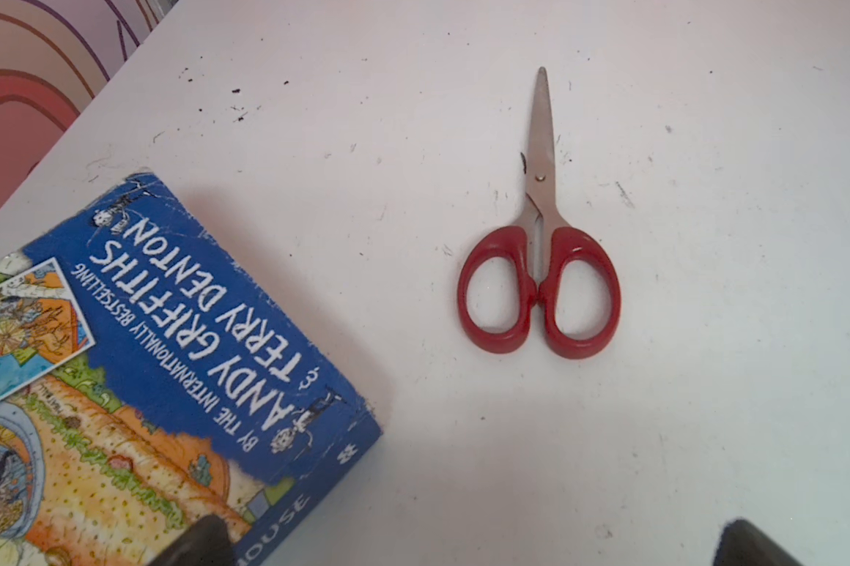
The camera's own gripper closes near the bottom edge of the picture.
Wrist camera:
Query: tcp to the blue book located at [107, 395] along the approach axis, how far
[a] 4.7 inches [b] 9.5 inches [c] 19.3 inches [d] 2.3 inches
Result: d
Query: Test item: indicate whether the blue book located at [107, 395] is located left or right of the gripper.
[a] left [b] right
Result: a
